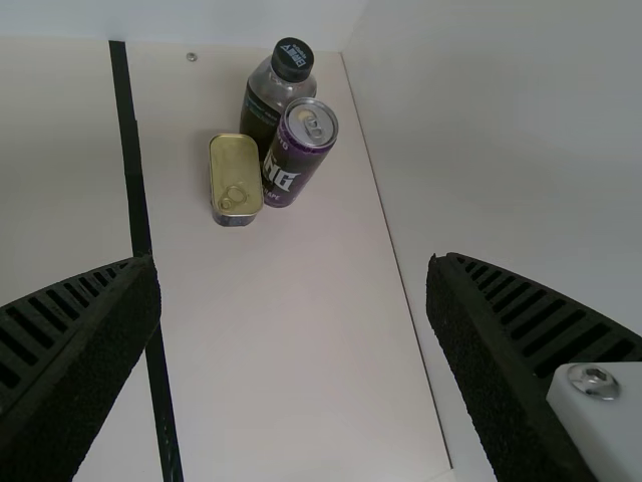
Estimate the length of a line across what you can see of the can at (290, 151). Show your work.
True size: about 5.0 cm
Edge pixels: (272, 142), (318, 165)
Size in the image = sqrt((318 - 272)^2 + (165 - 142)^2) = 51 px
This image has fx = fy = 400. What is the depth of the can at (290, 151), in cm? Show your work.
Distance = focal length * true size / size in the image = 400 * 5.0 / 51 = 39.2 cm
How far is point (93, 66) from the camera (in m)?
0.475
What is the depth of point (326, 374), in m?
0.459
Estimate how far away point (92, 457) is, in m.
0.364
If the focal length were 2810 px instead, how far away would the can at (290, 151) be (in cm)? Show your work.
Distance = focal length * true size / size in the image = 2810 * 5.0 / 51 = 275.5 cm
